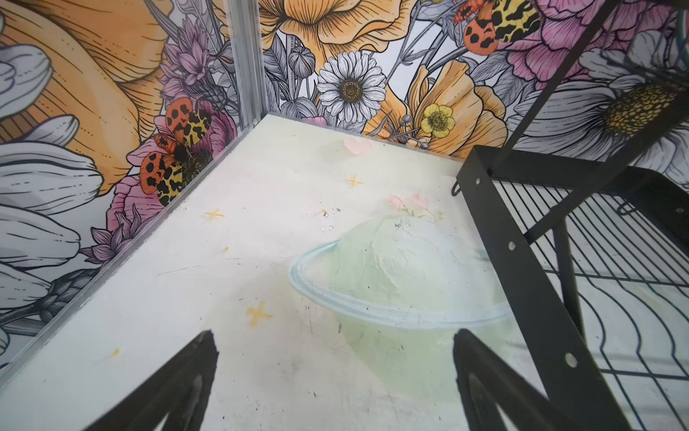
The gap between the jaw tips and the dish rack at 592,306 is about 308 mm.
